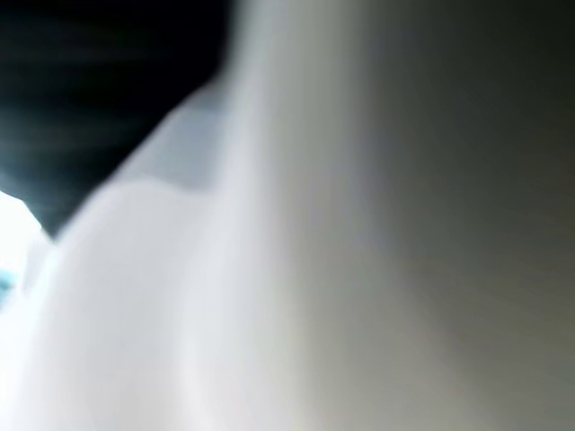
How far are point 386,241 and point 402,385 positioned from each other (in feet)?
0.157

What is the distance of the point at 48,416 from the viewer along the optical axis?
0.313ft

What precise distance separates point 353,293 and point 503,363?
53 mm

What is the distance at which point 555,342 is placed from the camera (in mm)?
89

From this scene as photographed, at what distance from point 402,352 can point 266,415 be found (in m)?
0.051

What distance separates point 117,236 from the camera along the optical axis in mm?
111

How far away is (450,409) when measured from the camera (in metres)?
0.087

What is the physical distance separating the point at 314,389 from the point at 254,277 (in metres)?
0.042

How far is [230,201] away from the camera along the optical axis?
106 mm

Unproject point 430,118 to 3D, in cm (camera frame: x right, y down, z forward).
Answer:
(5.8, -4.1, 10.3)

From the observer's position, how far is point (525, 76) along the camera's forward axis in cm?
10.2

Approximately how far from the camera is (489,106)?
10.3 centimetres

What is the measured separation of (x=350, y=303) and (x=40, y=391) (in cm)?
11.8

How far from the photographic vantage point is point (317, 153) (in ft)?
0.340

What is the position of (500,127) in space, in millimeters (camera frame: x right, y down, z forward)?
(85, -38, 104)

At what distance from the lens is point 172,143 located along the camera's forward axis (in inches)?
4.43

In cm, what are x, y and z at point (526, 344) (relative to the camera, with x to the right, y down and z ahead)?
(8.6, 4.1, 9.3)

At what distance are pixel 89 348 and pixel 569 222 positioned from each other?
18.3 centimetres
